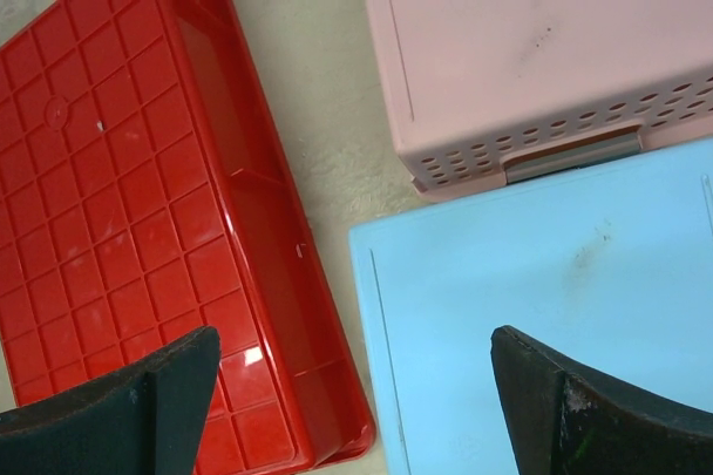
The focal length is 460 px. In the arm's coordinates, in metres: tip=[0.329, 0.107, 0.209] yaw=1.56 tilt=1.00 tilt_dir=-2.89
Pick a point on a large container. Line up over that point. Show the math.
Large container: at (497, 87)
Going straight down, the gripper lands at: (430, 326)
Offset right in the picture ≈ 0.039 m
Offset up in the picture ≈ 0.124 m
Picture right, in the arm's axes = (cos(yaw), sin(yaw)) = (cos(1.56), sin(1.56)) = (0.011, 1.000)
Picture up, in the arm's axes = (-sin(yaw), cos(yaw)) = (-1.000, 0.011)
Move = offset right × picture right + offset up × picture up = 0.039 × (0.011, 1.000) + 0.124 × (-1.000, 0.011) = (-0.124, 0.040) m
Goal = tip + move = (0.329, 0.107) + (-0.124, 0.040) = (0.205, 0.147) m
Distance to move = √((-0.124)² + 0.040²) = 0.130 m
Already lined up (within 0.02 m)? 0.130 ≥ 0.02, so no
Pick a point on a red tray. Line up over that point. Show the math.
Red tray: at (141, 219)
Going straight down, the gripper lands at: (430, 326)
Offset right in the picture ≈ -0.215 m
Offset up in the picture ≈ 0.077 m
Picture right, in the arm's axes = (cos(yaw), sin(yaw)) = (cos(1.56), sin(1.56)) = (0.011, 1.000)
Picture up, in the arm's axes = (-sin(yaw), cos(yaw)) = (-1.000, 0.011)
Move = offset right × picture right + offset up × picture up = -0.215 × (0.011, 1.000) + 0.077 × (-1.000, 0.011) = (-0.079, -0.214) m
Goal = tip + move = (0.329, 0.107) + (-0.079, -0.214) = (0.250, -0.107) m
Distance to move = √((-0.079)² + (-0.214)²) = 0.228 m
Already lined up (within 0.02 m)? 0.228 ≥ 0.02, so no
